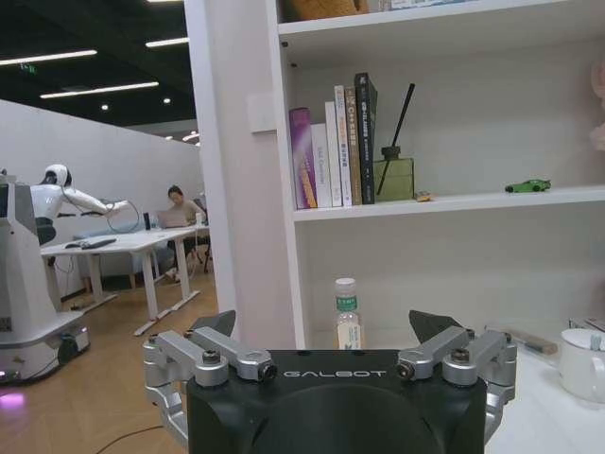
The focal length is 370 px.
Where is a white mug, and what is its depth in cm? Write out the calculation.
Pixel: (582, 364)
Edge pixels: (581, 329), (581, 397)
Size in the image = 397 - 329 = 68 px
Actual size: about 11.6 cm
Distance from the camera = focal length * actual size / size in the image = 370 * 11.6 / 68 = 63.1 cm
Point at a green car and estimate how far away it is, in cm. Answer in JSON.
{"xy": [532, 184], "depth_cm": 74.4}
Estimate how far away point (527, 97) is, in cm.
87.2
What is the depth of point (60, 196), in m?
2.748
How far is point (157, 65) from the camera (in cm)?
584.2
